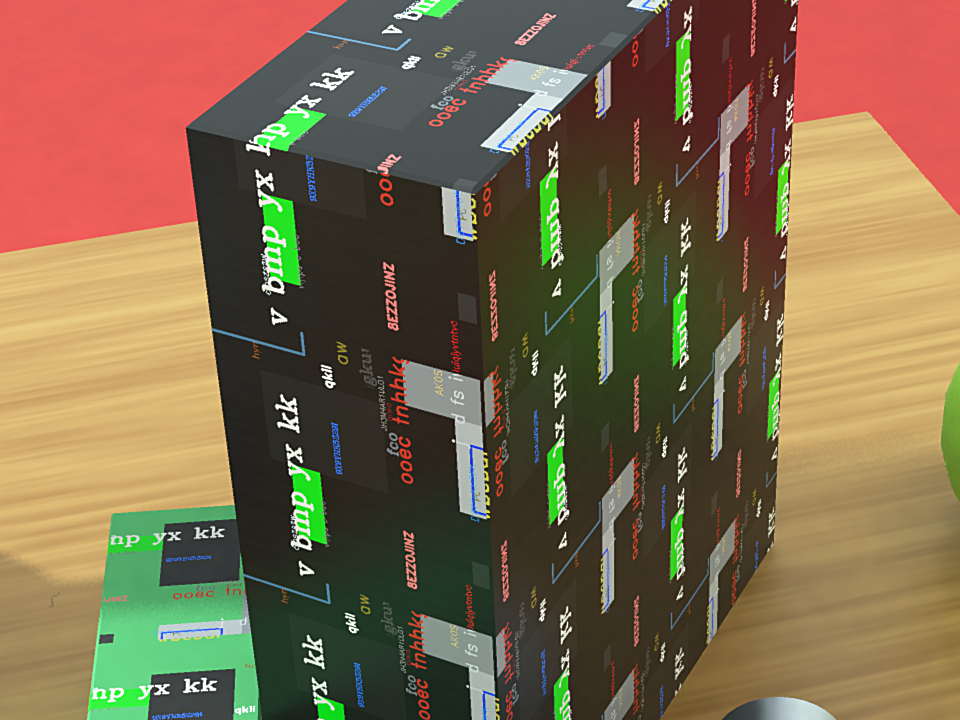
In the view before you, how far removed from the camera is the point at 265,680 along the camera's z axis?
503 millimetres

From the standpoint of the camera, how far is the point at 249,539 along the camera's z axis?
0.479 m

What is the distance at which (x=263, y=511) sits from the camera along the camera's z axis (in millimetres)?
472

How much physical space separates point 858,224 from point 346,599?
352 millimetres

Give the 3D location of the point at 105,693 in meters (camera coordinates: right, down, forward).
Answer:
(-0.088, 0.078, 0.521)

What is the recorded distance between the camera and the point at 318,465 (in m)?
0.456

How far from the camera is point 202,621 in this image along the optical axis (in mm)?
541

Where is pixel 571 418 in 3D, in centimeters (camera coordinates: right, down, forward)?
(1.9, 1.2, 46.7)

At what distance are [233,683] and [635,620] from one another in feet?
0.319

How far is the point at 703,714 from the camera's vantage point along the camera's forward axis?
1.886 feet

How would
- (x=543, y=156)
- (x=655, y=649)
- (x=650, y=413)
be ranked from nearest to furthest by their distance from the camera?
(x=543, y=156) < (x=650, y=413) < (x=655, y=649)

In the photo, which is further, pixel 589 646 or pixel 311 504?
pixel 589 646

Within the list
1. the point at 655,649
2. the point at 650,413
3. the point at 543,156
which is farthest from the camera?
the point at 655,649

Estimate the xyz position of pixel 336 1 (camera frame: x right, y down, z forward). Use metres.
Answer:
(-0.166, -0.416, 2.577)

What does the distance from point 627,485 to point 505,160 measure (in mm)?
123

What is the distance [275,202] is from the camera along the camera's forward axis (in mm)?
423

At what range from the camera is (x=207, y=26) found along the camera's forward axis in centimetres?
253.6

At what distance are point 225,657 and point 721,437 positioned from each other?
0.136 metres

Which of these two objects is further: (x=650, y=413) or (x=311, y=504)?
(x=650, y=413)

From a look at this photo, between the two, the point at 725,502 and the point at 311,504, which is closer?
the point at 311,504

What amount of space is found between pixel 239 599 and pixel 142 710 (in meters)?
0.043

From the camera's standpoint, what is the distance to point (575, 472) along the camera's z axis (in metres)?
0.476

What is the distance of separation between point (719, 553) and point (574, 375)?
0.138 metres
